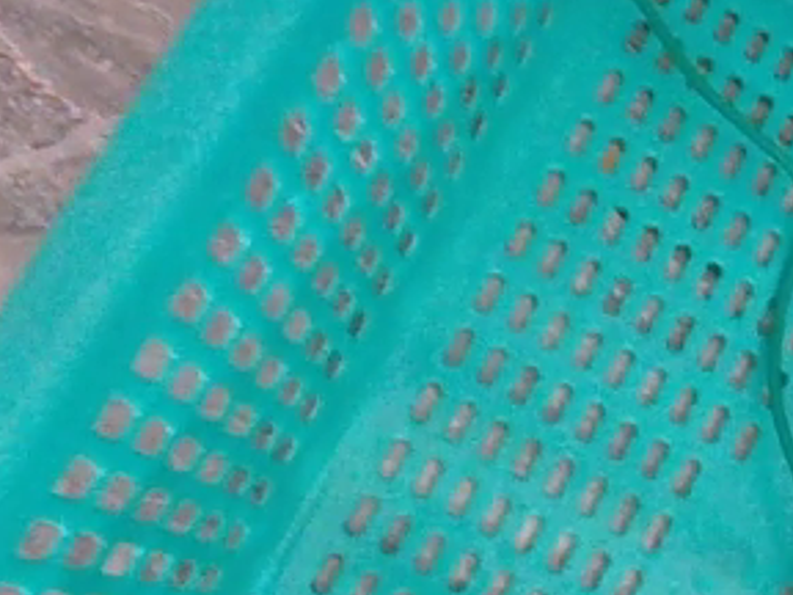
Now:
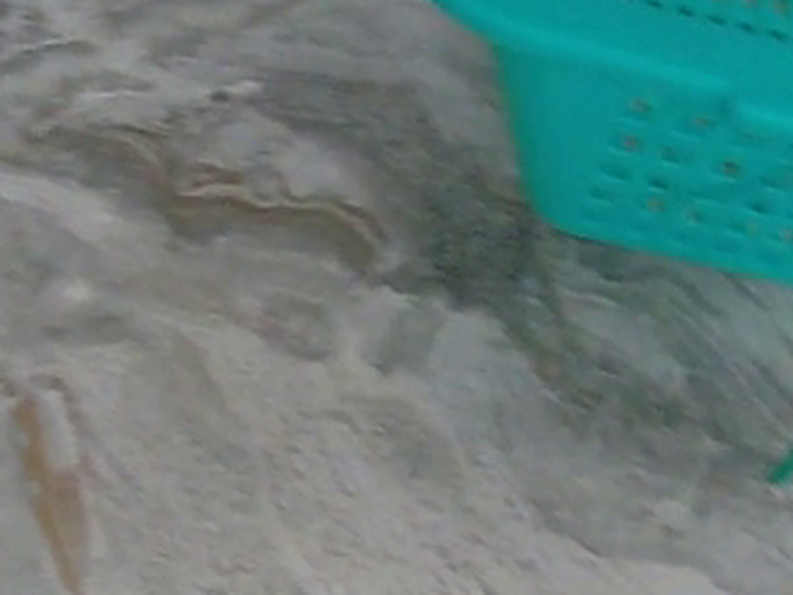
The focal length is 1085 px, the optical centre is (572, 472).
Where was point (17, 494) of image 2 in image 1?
out of view
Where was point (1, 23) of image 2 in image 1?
out of view
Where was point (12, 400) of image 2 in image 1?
out of view
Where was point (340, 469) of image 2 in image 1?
out of view
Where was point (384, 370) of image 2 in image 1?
out of view
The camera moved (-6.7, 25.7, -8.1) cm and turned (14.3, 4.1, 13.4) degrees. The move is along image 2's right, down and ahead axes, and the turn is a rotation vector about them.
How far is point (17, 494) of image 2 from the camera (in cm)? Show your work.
Same point in image 1: out of view, so can't triangulate
Depth ≈ 22.8 cm
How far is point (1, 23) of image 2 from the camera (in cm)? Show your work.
Same point in image 1: out of view, so can't triangulate
Depth ≈ 26.8 cm
